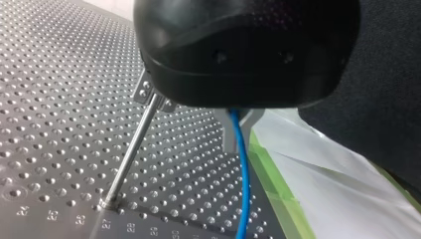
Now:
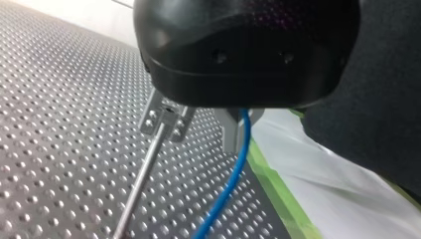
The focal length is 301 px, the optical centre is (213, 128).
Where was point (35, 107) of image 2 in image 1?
[35, 76]
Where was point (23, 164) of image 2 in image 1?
[23, 128]
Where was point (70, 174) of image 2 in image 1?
[67, 140]
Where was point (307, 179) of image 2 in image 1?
[295, 159]
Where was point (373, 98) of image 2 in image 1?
[369, 83]
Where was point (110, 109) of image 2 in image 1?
[108, 82]
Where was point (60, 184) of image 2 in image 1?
[57, 148]
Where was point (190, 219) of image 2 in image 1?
[178, 186]
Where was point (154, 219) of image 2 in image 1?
[145, 184]
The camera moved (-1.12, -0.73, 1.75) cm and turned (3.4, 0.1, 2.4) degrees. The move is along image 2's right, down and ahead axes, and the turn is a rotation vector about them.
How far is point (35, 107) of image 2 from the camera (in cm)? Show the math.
Match in image 1: (35, 76)
Lens distortion: small
With the camera's turn undone = (35, 76) rotated by (-3.4, -0.1, -2.4) degrees = (34, 102)
Parallax in y = 102 - 107 = -5 px, too small to triangulate
Depth by eye ≈ 35.9 cm
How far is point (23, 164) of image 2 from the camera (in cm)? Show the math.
Match in image 1: (23, 128)
Lens distortion: small
With the camera's turn undone = (23, 128) rotated by (-3.4, -0.1, -2.4) degrees = (22, 154)
Parallax in y = 154 - 164 = -10 px
Pixels from centre = 154 - 128 = 26 px
Depth = (focal length * move down - pixels from centre * move ahead) / parallax = (301 * (-0.73) - 26 * 1.75) / (-10) = (-219.73 - 45.5) / (-10) = -265.23 / (-10) = 26.5 cm
